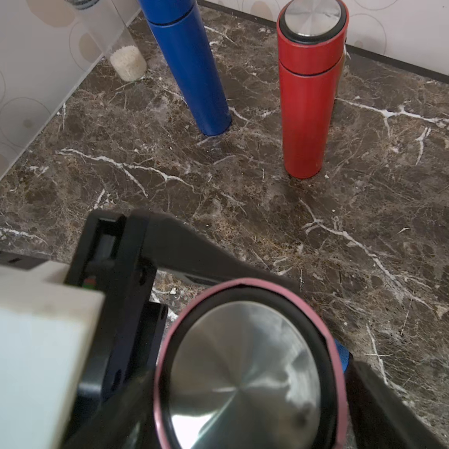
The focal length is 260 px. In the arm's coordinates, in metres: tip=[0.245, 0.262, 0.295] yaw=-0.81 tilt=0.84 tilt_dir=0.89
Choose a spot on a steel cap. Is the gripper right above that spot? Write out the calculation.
Steel cap: at (245, 380)
Spot straight below the gripper: (254, 377)
Offset right in the image ≈ -0.001 m
Offset up in the image ≈ 0.002 m
Image right, in the arm's axes = (cos(yaw), sin(yaw)) = (cos(-0.81), sin(-0.81)) = (0.689, -0.724)
Image up, in the arm's axes = (-sin(yaw), cos(yaw)) = (0.724, 0.689)
Move = offset right × image right + offset up × image up = -0.001 × (0.689, -0.724) + 0.002 × (0.724, 0.689) = (0.001, 0.002) m
New position = tip + move = (0.245, 0.262) + (0.001, 0.002) = (0.246, 0.264) m
Distance to move = √(0.001² + 0.002²) = 0.002 m
Lined up (within 0.02 m)? 0.002 < 0.02, so yes
